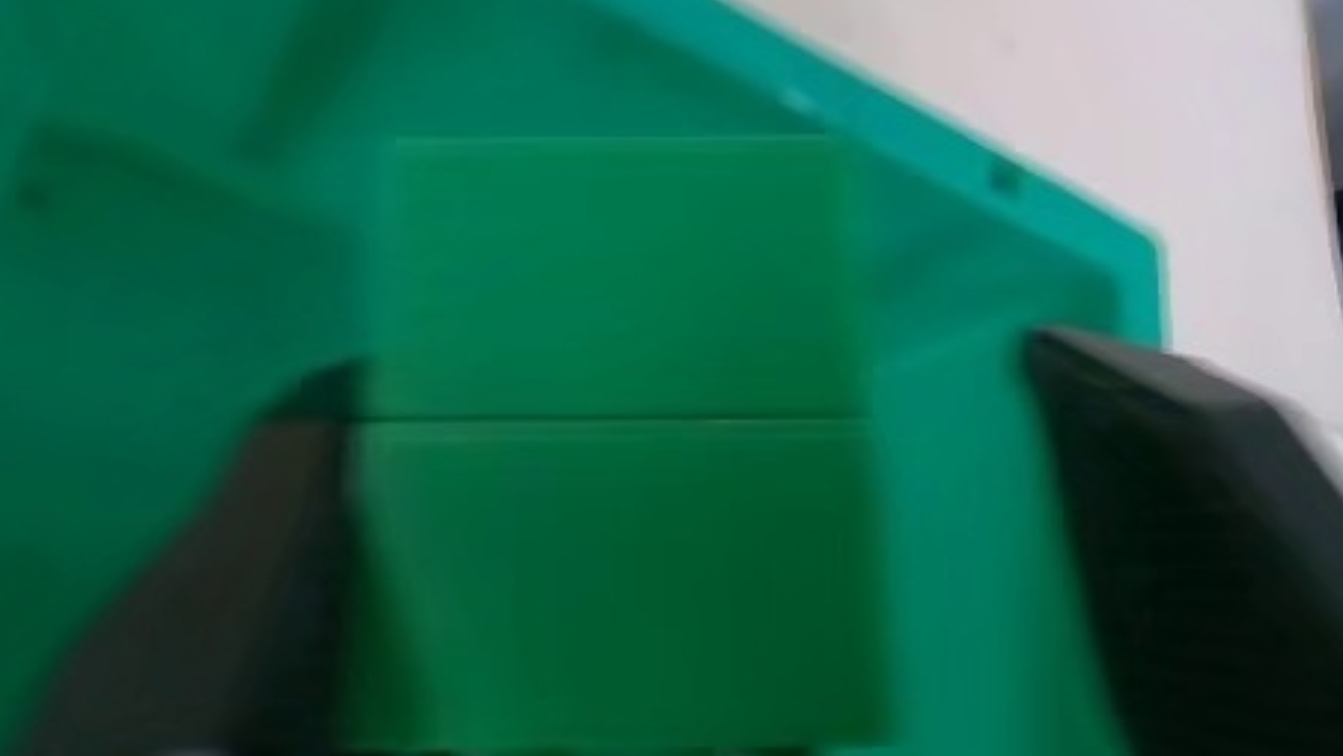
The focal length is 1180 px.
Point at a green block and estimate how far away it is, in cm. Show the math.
Position in the image: (579, 278)
Edges: (381, 281), (848, 275)
Apparent size = √((848 - 381)² + (281 - 275)²) = 467 px
Real size ≈ 3.4 cm
Distance = focal length × real size / apparent size = 1180 × 3.4 / 467 = 8.6 cm
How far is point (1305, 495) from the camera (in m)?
0.067
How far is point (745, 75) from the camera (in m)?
0.145
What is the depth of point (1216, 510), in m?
0.069
